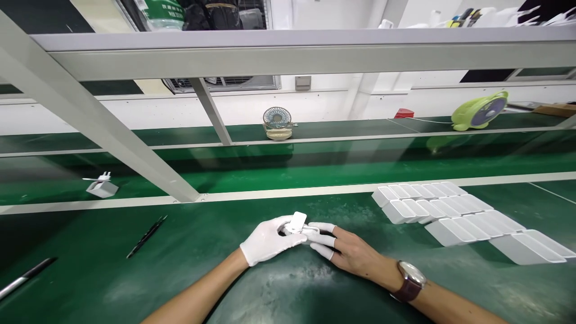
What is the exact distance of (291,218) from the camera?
0.318m

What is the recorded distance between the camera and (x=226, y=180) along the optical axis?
534 mm

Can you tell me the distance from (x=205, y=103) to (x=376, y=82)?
1.855 metres

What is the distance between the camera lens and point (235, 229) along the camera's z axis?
1.179 feet

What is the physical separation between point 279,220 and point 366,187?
0.985ft

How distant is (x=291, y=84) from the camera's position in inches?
74.00

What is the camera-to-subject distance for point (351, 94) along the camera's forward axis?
6.401 ft

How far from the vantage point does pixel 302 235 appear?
0.274 m

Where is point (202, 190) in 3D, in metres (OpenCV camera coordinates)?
(-0.307, 0.124, 0.490)

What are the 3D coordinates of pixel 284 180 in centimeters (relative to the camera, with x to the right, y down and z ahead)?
(-2.2, 8.6, 54.2)

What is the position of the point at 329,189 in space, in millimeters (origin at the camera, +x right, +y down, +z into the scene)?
(121, 107, 434)

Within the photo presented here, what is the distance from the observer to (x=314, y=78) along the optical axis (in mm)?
1776

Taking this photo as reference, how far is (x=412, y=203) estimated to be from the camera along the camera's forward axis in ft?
1.191

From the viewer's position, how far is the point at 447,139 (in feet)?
3.309

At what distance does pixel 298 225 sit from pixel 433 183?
453mm
